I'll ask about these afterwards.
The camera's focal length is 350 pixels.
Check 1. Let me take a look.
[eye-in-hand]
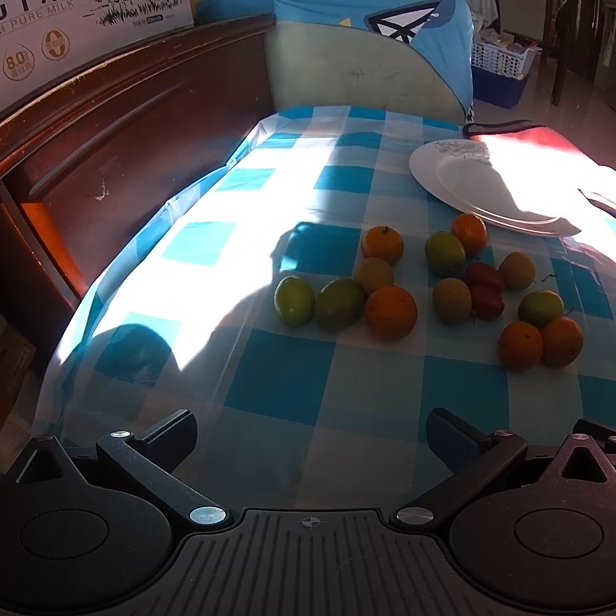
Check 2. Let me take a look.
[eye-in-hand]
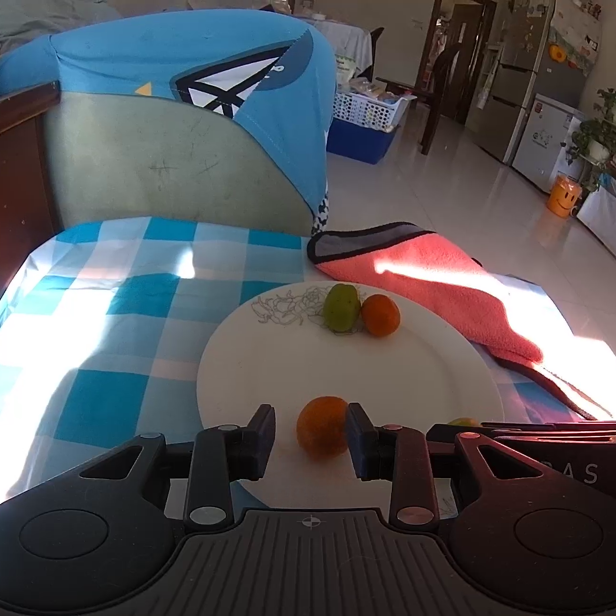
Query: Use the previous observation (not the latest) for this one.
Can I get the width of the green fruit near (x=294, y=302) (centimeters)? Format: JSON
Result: {"value_cm": 2.5}
